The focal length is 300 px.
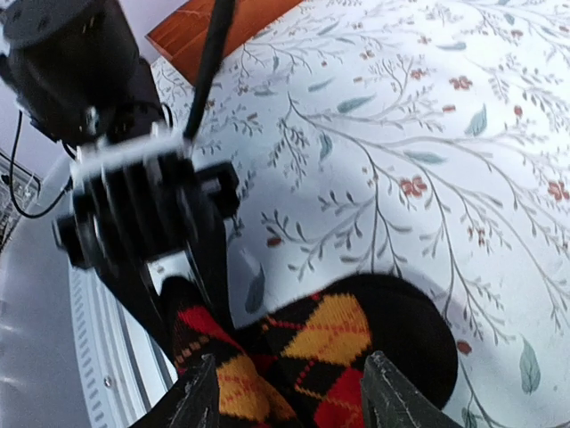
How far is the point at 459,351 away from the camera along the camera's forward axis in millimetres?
114

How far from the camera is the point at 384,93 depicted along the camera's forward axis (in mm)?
211

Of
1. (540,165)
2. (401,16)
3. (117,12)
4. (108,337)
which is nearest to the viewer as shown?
(117,12)

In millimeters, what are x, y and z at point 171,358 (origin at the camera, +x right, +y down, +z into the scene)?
(-56, 71, 129)

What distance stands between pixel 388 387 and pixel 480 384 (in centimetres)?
7.5

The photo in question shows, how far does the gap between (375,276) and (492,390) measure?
0.080 m

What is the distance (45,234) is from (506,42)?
66.3 cm

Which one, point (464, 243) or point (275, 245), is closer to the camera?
point (464, 243)

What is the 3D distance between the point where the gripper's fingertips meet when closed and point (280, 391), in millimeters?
49

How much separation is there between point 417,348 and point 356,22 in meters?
0.310

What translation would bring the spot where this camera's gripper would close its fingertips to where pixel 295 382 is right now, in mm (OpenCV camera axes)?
(3, 28, 35)

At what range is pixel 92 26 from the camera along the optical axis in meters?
0.093

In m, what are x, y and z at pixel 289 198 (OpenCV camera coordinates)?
(0.002, -0.009, 0.203)

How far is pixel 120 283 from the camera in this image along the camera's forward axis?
4.86 inches

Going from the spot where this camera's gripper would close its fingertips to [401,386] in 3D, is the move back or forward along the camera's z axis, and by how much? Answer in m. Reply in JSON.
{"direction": "back", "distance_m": 0.026}

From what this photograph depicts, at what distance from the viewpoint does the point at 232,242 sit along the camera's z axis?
207 millimetres

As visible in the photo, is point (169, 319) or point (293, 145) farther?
point (293, 145)

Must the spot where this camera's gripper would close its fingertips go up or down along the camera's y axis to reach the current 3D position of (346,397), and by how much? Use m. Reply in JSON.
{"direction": "down", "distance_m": 0.028}

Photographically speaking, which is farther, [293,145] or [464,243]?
[293,145]

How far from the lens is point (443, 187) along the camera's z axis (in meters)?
0.156

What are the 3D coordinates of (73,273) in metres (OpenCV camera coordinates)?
(-0.255, 0.073, 0.297)

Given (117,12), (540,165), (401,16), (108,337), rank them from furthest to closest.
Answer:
(401,16) → (108,337) → (540,165) → (117,12)

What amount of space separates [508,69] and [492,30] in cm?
5.9

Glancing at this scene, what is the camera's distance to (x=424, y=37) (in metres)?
0.222

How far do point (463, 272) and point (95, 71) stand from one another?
0.663 feet

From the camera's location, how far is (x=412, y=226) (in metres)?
0.155

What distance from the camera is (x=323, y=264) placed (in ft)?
0.553
